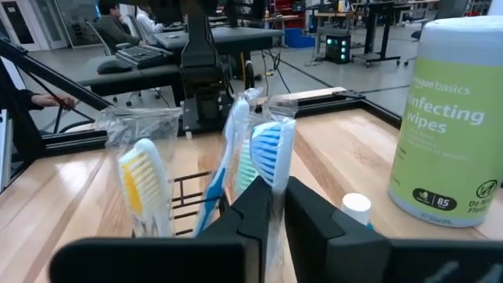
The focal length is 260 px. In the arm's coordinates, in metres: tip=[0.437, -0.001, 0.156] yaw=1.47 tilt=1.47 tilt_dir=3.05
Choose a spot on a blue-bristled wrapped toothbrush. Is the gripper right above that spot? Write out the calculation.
Blue-bristled wrapped toothbrush: pixel (271, 153)
Spot straight below the gripper: (275, 185)
Error right in the image ≈ 0.000 m
Error up in the image ≈ -0.005 m (measured in the arm's xy plane; from this camera angle, the point appears above the landing spot)
Image right, in the arm's axes = (cos(yaw), sin(yaw)) = (cos(1.47), sin(1.47)) = (0.101, 0.995)
Image up, in the arm's axes = (-sin(yaw), cos(yaw)) = (-0.995, 0.101)
Move = error right · image right + error up · image up = 0.000 · (0.101, 0.995) + (-0.005) · (-0.995, 0.101) = (0.005, -0.001) m
Goal = tip + move = (0.437, -0.001) + (0.005, -0.001) = (0.442, -0.002) m
Distance to move = √(0.005² + (-0.001)²) = 0.005 m
Lined up (within 0.02 m)? 0.005 < 0.02, so yes
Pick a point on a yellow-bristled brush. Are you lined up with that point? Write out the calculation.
Yellow-bristled brush: pixel (145, 185)
Spot straight below the gripper: (275, 185)
Error right in the image ≈ -0.052 m
Error up in the image ≈ -0.006 m
Image right, in the arm's axes = (cos(yaw), sin(yaw)) = (cos(1.47), sin(1.47)) = (0.101, 0.995)
Image up, in the arm's axes = (-sin(yaw), cos(yaw)) = (-0.995, 0.101)
Move = error right · image right + error up · image up = -0.052 · (0.101, 0.995) + (-0.006) · (-0.995, 0.101) = (0.001, -0.052) m
Goal = tip + move = (0.437, -0.001) + (0.001, -0.052) = (0.438, -0.053) m
Distance to move = √(0.001² + (-0.052)²) = 0.052 m
Lined up (within 0.02 m)? 0.052 ≥ 0.02, so no
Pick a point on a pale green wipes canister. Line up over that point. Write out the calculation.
Pale green wipes canister: pixel (448, 118)
Spot straight below the gripper: (275, 185)
Error right in the image ≈ 0.177 m
Error up in the image ≈ 0.140 m
Image right, in the arm's axes = (cos(yaw), sin(yaw)) = (cos(1.47), sin(1.47)) = (0.101, 0.995)
Image up, in the arm's axes = (-sin(yaw), cos(yaw)) = (-0.995, 0.101)
Move = error right · image right + error up · image up = 0.177 · (0.101, 0.995) + 0.140 · (-0.995, 0.101) = (-0.121, 0.190) m
Goal = tip + move = (0.437, -0.001) + (-0.121, 0.190) = (0.316, 0.189) m
Distance to move = √((-0.121)² + 0.190²) = 0.225 m
Lined up before the move (within 0.02 m)? 0.225 ≥ 0.02, so no
